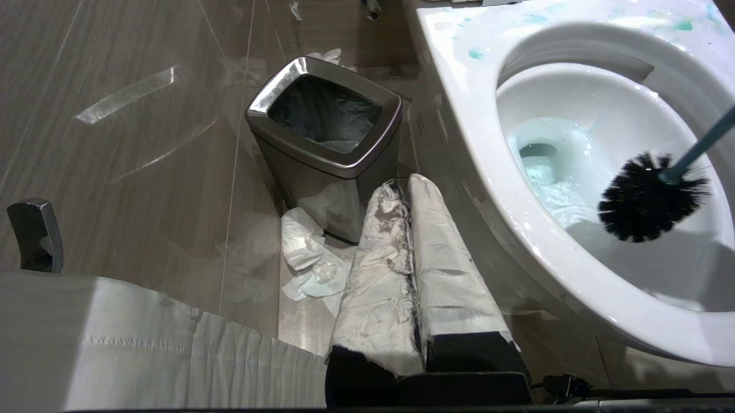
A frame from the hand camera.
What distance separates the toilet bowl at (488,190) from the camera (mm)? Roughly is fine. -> About 396 millimetres.
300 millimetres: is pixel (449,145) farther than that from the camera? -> Yes.
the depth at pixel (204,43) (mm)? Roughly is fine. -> About 519 millimetres.
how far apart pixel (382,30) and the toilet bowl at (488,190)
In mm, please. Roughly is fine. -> About 787 millimetres.
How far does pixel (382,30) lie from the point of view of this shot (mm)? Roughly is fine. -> About 1022 millimetres.
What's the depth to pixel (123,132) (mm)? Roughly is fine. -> About 340 millimetres.
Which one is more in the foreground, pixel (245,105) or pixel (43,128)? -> Pixel (43,128).
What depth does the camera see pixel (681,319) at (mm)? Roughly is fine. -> About 333 millimetres.
